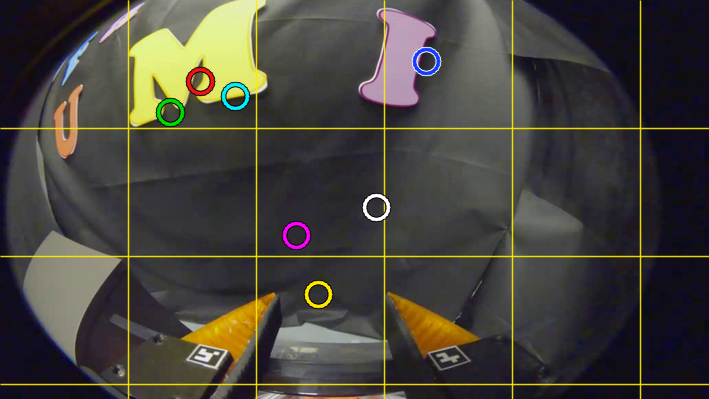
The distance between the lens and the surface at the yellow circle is 0.742 meters.
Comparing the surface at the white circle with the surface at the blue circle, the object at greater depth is the surface at the white circle.
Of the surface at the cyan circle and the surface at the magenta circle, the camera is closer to the surface at the cyan circle.
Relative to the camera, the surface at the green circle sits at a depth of 0.318 meters.
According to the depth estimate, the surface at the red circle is 0.299 meters from the camera.
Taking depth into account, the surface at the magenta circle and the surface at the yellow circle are 0.341 meters apart.
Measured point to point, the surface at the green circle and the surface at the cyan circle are 0.172 meters apart.
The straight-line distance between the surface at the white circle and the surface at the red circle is 0.531 meters.
